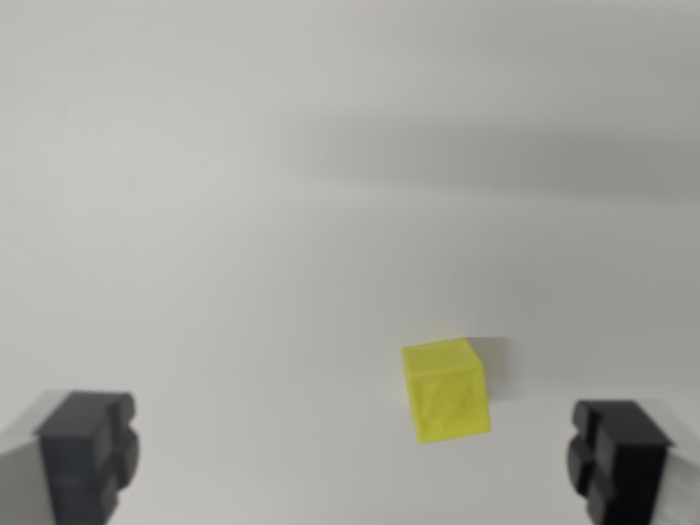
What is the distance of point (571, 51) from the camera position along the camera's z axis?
0.399 m

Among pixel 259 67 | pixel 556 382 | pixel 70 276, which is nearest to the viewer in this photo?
pixel 259 67

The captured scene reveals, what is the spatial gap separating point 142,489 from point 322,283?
232 millimetres

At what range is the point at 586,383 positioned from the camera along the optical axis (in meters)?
0.455

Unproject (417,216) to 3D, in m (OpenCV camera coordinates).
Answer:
(0.045, -0.037, 0.421)

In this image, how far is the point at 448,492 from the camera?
0.474 meters

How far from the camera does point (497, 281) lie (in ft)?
1.423

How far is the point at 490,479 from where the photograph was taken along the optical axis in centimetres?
47.2

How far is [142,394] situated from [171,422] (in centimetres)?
3.3

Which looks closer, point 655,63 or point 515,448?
point 655,63

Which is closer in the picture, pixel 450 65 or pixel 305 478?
pixel 450 65

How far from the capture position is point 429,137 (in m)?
0.409

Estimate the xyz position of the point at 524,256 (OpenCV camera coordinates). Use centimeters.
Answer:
(12.8, -0.6, 43.0)

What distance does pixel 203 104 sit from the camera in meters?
0.400

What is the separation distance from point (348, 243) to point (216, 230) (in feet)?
0.330

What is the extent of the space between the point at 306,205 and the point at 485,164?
0.137 m

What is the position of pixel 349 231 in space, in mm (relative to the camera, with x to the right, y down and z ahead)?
(-7, -25, 422)

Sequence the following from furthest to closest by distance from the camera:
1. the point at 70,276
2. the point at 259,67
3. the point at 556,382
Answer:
the point at 556,382, the point at 70,276, the point at 259,67

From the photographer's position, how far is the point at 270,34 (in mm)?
391

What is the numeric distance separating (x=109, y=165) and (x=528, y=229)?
0.316m

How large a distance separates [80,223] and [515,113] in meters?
0.332

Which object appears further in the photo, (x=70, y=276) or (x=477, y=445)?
(x=477, y=445)

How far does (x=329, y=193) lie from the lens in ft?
1.364
